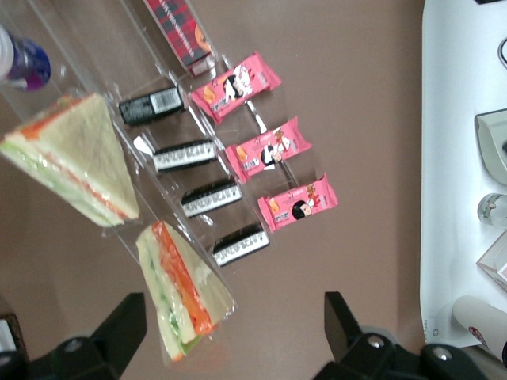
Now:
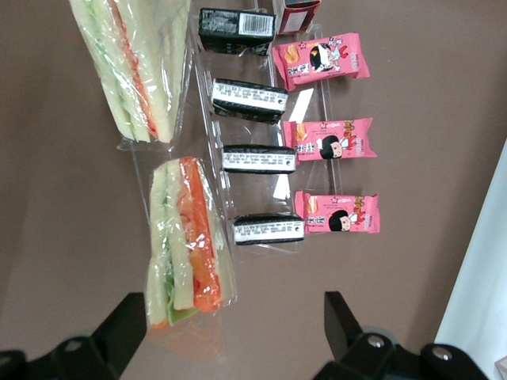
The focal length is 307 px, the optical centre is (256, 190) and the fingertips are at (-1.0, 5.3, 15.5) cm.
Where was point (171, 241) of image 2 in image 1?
[166, 294]
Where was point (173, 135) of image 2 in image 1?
[138, 209]
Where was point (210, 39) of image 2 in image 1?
[136, 124]
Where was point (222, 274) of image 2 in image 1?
[210, 303]
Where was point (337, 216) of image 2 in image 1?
[297, 206]
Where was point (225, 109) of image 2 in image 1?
[170, 170]
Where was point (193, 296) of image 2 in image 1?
[194, 329]
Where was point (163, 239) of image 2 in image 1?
[160, 295]
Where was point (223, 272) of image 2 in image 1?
[210, 301]
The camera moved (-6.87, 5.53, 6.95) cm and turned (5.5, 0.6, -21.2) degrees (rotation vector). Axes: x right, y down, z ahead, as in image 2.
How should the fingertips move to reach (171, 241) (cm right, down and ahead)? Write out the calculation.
Match in image 1: (166, 294)
Lens distortion: small
Without the rotation = (166, 294) rotated by (-5.5, -0.6, 21.2) degrees = (121, 285)
Shift in x = 121 - 171 = -50 px
Pixels from centre = 121 - 256 = -135 px
Depth = (focal length · move right - pixels from centre · move ahead) / shift = (307 · (-6.87) - (-135) · 6.95) / (-50) = (-2109.09 - (-938.25)) / (-50) = -1170.84 / (-50) = 23.4 cm
Right of the camera = (x - centre x) · depth / focal length = (171 - 256) · 23.4 / 307 = -6.5 cm
Down from the camera = (y - centre y) · depth / focal length = (241 - 190) · 23.4 / 307 = 3.9 cm
From the fingertips = (right, down, depth) - fingertips = (-6.5, 3.9, 23.4) - (-1.0, 5.3, 15.5) = (-5.5, -1.4, 7.9) cm
Would closing now pinch that exact spot? no
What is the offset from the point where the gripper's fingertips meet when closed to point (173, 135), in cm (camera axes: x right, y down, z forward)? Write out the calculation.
Match in image 1: (138, 209)
Lens distortion: small
Without the rotation = (138, 209) rotated by (-5.5, -0.6, 21.2) degrees = (130, 193)
Shift in y = 193 - 135 = 58 px
Pixels from centre = 193 - 190 = 3 px
Depth = (focal length · move down - pixels from centre · move ahead) / shift = (307 · 5.53 - 3 · 6.95) / 58 = (1697.71 - 20.85) / 58 = 1676.86 / 58 = 28.9 cm
Right of the camera ≈ -8.0 cm
Down from the camera ≈ -5.2 cm
From the fingertips = (right, down, depth) - fingertips = (-8.0, -5.2, 28.9) - (-1.0, 5.3, 15.5) = (-7.0, -10.5, 13.4) cm
Would closing now pinch that exact spot? no
